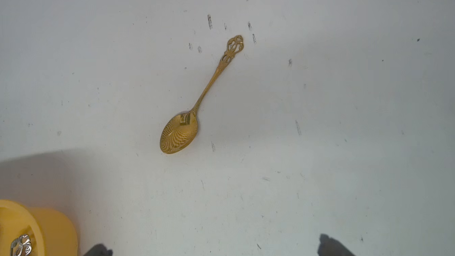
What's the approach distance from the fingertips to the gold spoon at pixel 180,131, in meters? 0.17 m
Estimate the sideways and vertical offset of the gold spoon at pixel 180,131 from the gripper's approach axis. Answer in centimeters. left by 2 cm, then down by 4 cm
